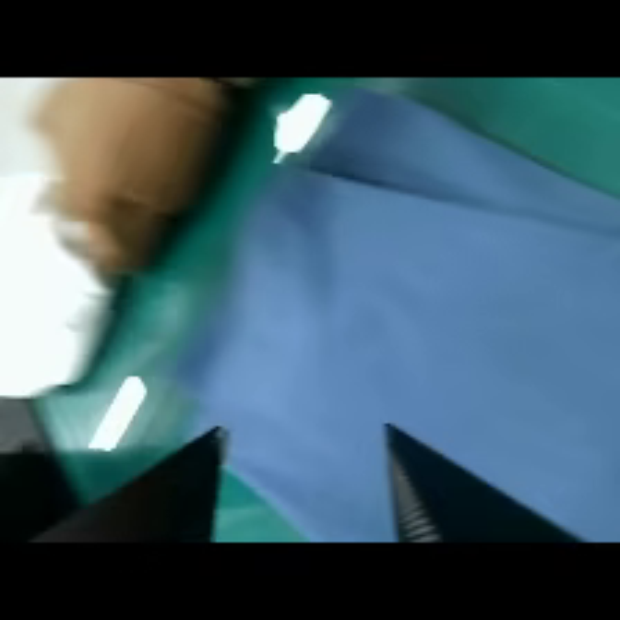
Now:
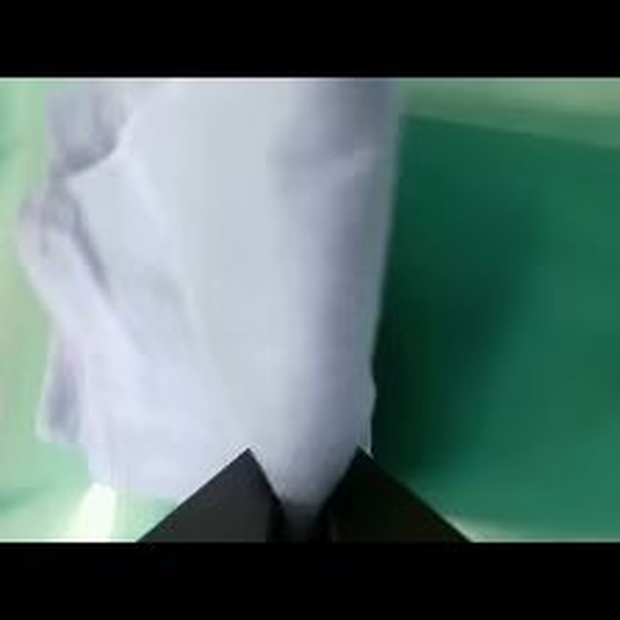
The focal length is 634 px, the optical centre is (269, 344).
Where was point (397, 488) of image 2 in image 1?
on the gripper
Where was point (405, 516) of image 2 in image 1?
on the gripper
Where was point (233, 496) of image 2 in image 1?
on the gripper
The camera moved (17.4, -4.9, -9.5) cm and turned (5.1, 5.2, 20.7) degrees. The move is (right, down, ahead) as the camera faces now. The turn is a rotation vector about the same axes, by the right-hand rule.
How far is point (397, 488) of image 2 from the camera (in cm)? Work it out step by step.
In image 1: it moves with the camera, so can't triangulate
Depth by eye ~ 12.5 cm
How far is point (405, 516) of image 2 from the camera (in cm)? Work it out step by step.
In image 1: it moves with the camera, so can't triangulate
Depth by eye ~ 11.4 cm
